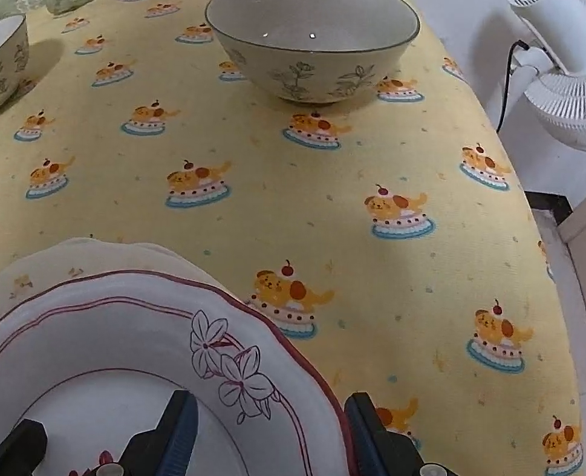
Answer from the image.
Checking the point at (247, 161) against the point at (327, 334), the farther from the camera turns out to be the point at (247, 161).
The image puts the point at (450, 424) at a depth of 14.9 centimetres.
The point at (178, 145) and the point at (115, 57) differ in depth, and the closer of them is the point at (178, 145).
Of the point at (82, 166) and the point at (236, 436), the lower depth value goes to the point at (236, 436).
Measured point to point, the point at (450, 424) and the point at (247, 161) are 18.1 centimetres apart.
